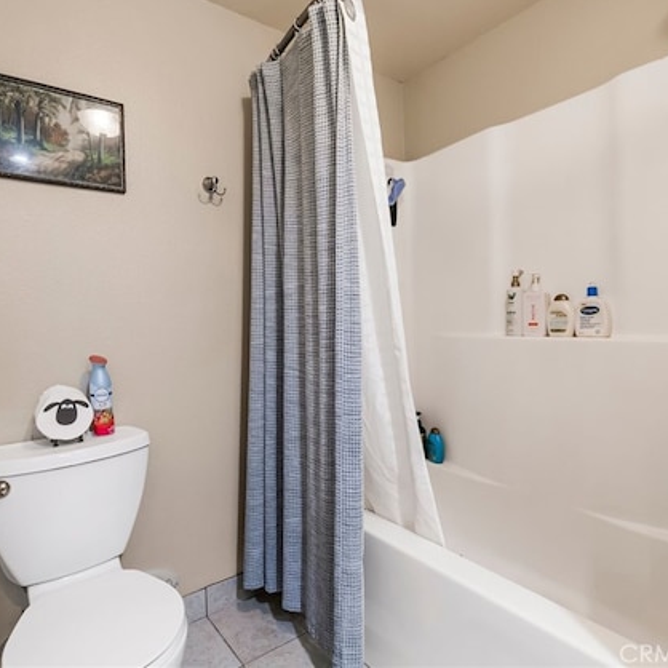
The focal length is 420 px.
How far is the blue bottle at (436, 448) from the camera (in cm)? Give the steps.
Edge pixels: (435, 427), (435, 463)
Physical size ≈ 16.4 cm
Size in pixels = 463 - 427 = 36 px
Distance = focal length · physical size / size in pixels = 420 · 16.4 / 36 = 191.3 cm
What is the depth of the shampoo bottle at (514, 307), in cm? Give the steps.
Edge pixels: (515, 271), (512, 336)
Physical size ≈ 26.8 cm
Size in pixels = √((515 - 512)² + (336 - 271)²) = 65 px
Distance = focal length · physical size / size in pixels = 420 · 26.8 / 65 = 173.2 cm
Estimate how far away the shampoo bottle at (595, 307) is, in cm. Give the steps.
Edge pixels: (593, 284), (593, 337)
Physical size ≈ 19.0 cm
Size in pixels = 337 - 284 = 53 px
Distance = focal length · physical size / size in pixels = 420 · 19.0 / 53 = 150.6 cm
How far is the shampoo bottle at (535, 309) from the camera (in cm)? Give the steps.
Edge pixels: (535, 273), (535, 337)
Physical size ≈ 25.0 cm
Size in pixels = 337 - 273 = 64 px
Distance = focal length · physical size / size in pixels = 420 · 25.0 / 64 = 164.1 cm
